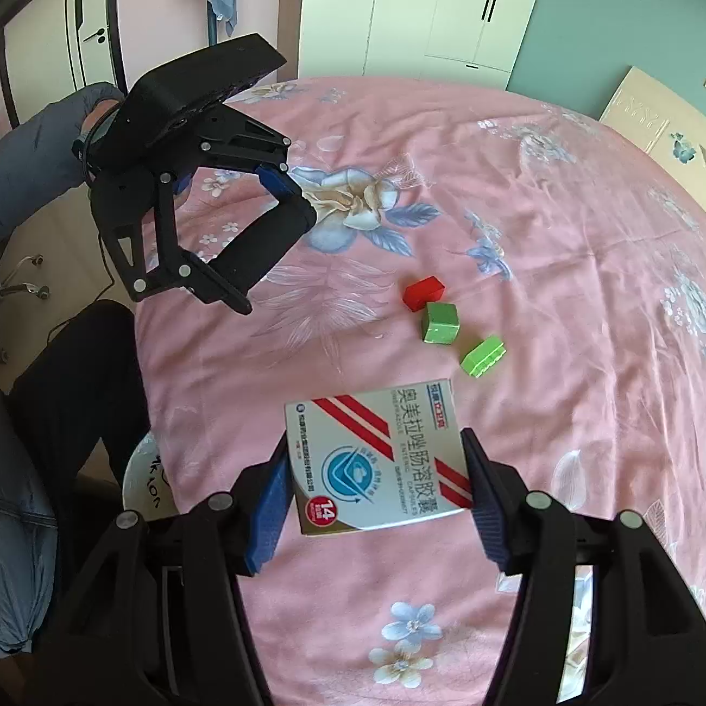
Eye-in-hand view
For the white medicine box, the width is 5.3 cm.
